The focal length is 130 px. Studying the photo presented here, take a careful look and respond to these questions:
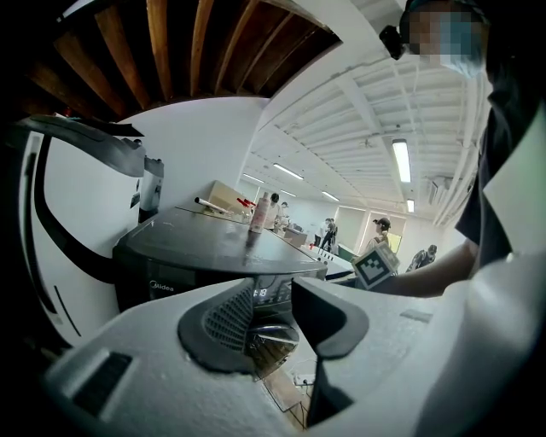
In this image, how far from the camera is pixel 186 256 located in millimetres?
224

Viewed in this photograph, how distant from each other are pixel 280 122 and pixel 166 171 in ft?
7.150

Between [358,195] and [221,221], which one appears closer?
[221,221]

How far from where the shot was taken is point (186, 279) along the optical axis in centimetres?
19.5

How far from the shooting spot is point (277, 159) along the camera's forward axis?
401.2cm

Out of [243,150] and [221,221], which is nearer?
[221,221]

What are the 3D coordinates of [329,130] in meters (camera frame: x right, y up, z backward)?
(1.026, 1.586, -1.997)

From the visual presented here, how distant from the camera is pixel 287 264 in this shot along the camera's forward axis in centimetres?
36.8

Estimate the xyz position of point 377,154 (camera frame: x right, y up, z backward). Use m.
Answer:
(2.087, 1.243, -2.035)

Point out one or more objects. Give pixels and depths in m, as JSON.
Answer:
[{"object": "lit display", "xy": [262, 293], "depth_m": 0.278}, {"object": "washing machine", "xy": [164, 288], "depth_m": 0.176}]

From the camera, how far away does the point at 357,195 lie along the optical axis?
15.440 feet

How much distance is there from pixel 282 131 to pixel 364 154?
1.822 metres

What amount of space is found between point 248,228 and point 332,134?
2.461m

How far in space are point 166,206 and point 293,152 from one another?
10.151ft

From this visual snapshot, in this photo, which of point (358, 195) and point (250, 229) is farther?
point (358, 195)

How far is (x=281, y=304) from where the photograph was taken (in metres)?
0.317

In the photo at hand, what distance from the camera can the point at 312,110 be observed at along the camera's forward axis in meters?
1.664

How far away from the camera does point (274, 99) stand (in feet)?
4.506
